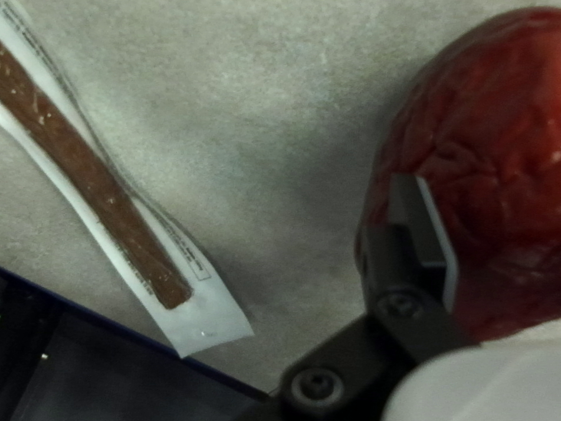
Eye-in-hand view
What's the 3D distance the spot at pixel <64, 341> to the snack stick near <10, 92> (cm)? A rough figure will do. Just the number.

17

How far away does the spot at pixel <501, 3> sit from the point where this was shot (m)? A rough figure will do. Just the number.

0.19

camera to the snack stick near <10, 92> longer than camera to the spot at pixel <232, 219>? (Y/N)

N

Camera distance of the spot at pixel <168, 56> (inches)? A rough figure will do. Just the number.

9

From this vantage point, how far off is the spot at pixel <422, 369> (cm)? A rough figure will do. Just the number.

8

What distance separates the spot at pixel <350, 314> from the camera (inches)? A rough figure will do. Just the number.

12

